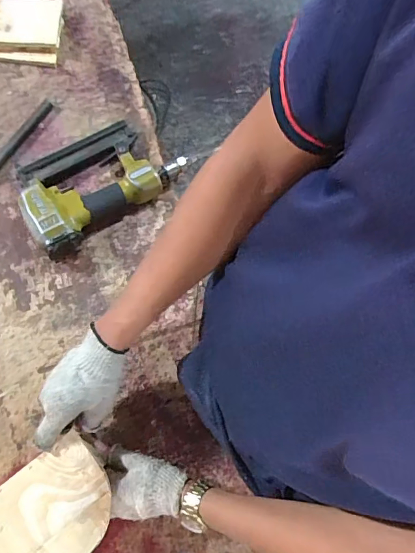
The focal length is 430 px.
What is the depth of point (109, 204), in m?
0.610
